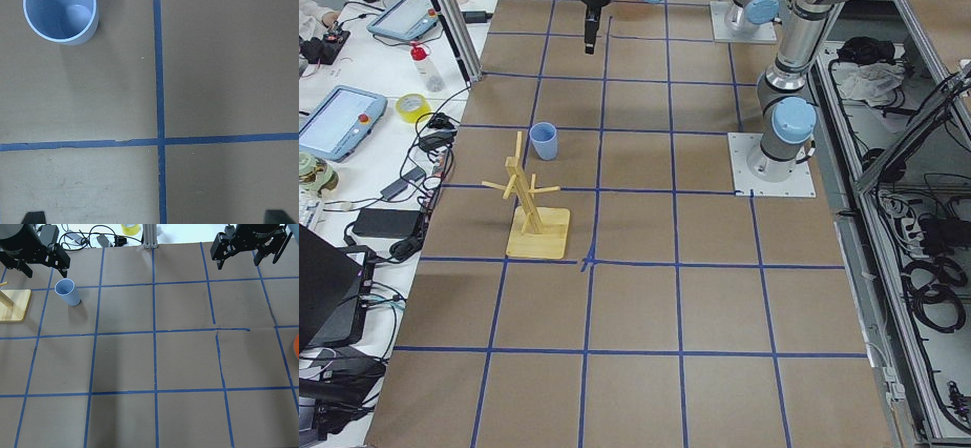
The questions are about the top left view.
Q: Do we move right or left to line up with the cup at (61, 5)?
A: Left
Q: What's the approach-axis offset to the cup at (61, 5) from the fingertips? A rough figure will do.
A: 34 centimetres
